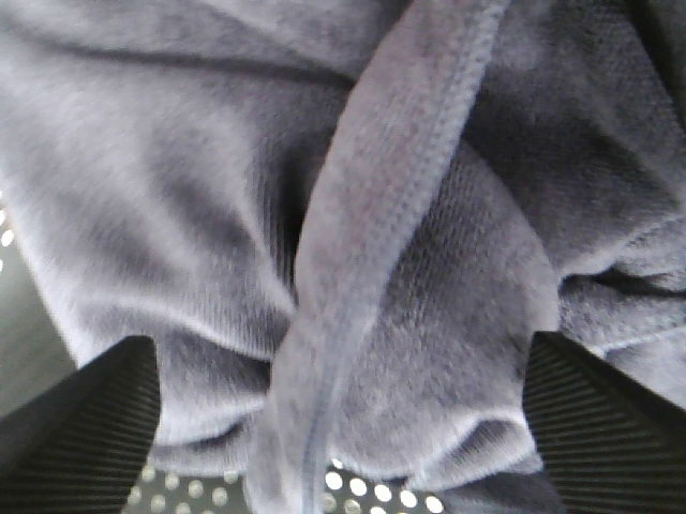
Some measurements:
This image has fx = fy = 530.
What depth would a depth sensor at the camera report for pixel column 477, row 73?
9.1 centimeters
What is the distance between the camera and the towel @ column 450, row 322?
13.7 centimeters
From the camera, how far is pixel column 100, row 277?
15.5 centimeters
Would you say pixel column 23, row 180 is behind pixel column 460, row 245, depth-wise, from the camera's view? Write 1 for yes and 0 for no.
1
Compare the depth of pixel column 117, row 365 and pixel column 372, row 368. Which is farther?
pixel column 372, row 368
